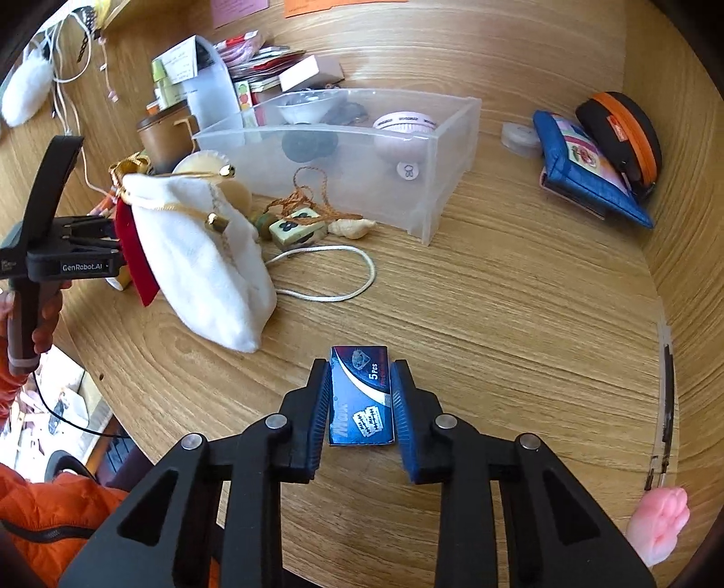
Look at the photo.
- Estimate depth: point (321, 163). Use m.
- 0.183 m.
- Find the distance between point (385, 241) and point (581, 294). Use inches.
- 5.8 in.
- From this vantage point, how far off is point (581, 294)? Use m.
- 0.149 m.
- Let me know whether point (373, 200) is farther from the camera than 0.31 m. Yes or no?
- No.
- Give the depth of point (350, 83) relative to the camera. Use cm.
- 35.5 cm.
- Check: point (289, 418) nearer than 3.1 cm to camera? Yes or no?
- No.
